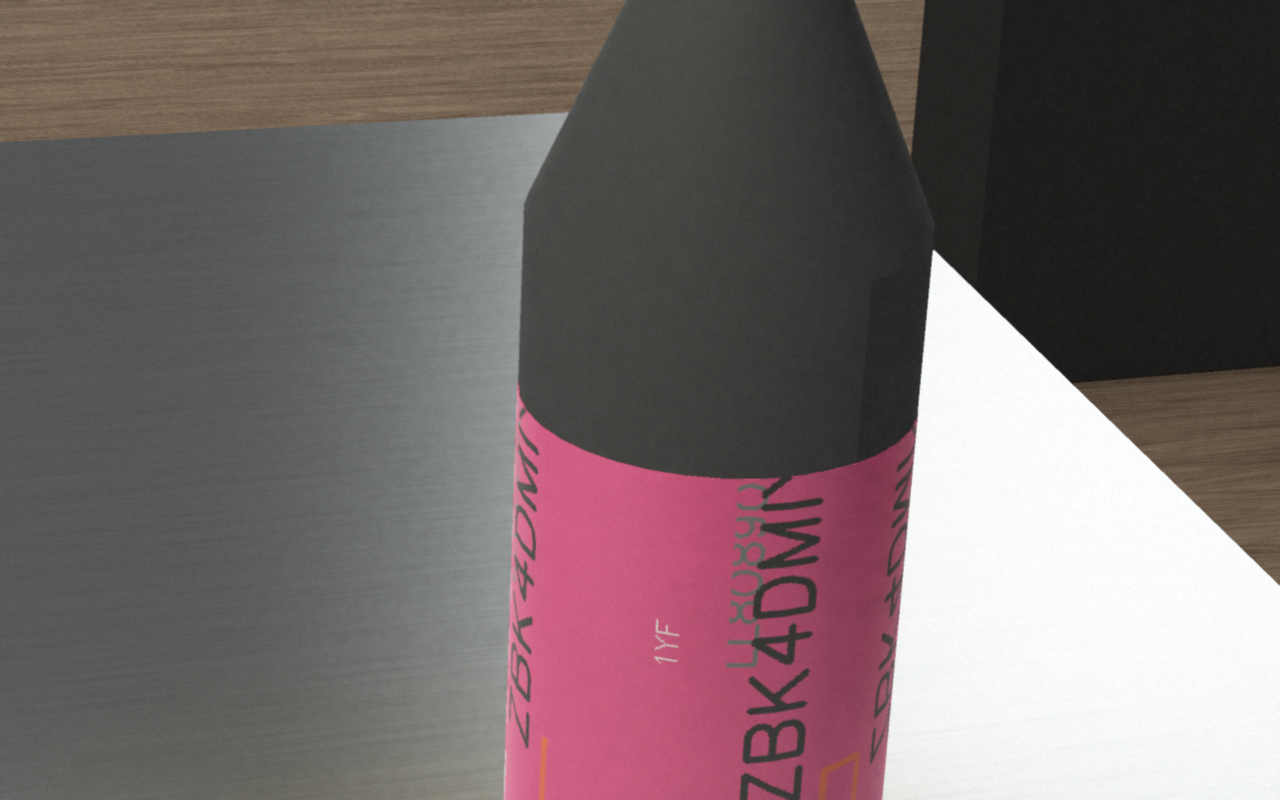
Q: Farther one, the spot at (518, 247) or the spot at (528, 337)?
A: the spot at (518, 247)
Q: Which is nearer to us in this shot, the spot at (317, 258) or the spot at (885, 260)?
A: the spot at (885, 260)
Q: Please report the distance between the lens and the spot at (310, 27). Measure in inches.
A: 144.4 inches
